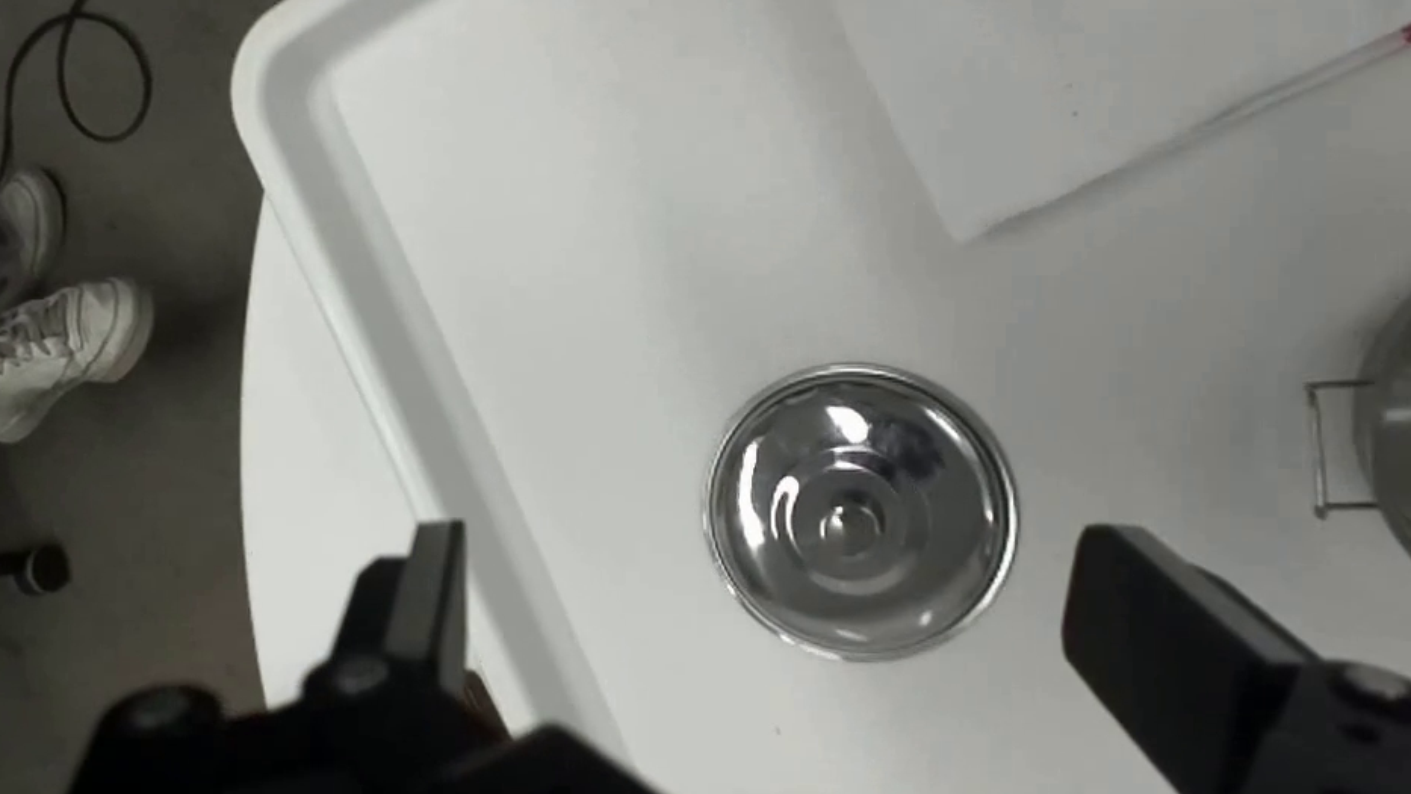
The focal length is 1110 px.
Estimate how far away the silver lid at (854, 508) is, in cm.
33.8
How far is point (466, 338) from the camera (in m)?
0.392
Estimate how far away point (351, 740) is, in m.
0.106
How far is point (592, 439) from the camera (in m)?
0.381
